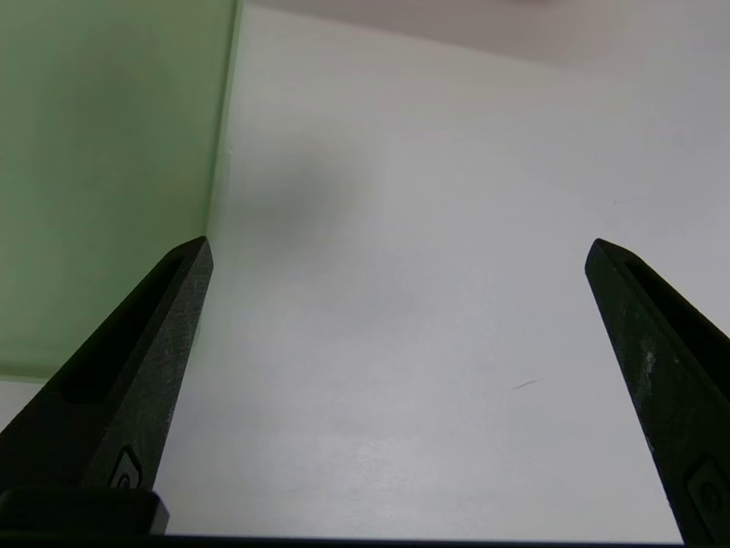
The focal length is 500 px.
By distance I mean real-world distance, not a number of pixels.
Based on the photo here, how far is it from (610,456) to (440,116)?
0.794 ft

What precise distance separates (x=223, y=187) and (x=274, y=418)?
13.5 centimetres

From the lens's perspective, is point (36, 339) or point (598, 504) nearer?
point (36, 339)

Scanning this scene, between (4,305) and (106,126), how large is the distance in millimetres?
110

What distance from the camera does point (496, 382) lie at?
1.002 feet

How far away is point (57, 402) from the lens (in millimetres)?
70

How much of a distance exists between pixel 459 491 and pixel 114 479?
0.874 feet

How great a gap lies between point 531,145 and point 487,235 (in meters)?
0.07

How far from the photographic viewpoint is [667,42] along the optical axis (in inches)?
13.55

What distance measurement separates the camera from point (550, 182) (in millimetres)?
320

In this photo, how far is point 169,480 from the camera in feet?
0.87

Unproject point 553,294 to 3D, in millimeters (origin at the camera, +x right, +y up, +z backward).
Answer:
(120, -13, -316)

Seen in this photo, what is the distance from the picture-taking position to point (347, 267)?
0.956 feet

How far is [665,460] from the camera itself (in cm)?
8.7

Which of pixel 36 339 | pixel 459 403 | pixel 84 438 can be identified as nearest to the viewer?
pixel 84 438

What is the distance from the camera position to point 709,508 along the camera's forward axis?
7.5 cm

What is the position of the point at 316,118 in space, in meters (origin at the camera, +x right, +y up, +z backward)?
(-0.029, 0.092, -0.293)

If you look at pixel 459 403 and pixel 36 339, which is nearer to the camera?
pixel 36 339

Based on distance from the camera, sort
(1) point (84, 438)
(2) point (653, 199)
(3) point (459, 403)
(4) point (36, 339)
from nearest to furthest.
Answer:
(1) point (84, 438)
(4) point (36, 339)
(3) point (459, 403)
(2) point (653, 199)

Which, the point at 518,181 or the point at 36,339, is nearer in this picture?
the point at 36,339

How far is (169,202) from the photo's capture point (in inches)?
10.75

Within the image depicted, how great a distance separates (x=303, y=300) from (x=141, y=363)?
0.21m

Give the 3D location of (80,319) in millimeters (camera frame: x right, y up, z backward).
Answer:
(-153, -24, -261)
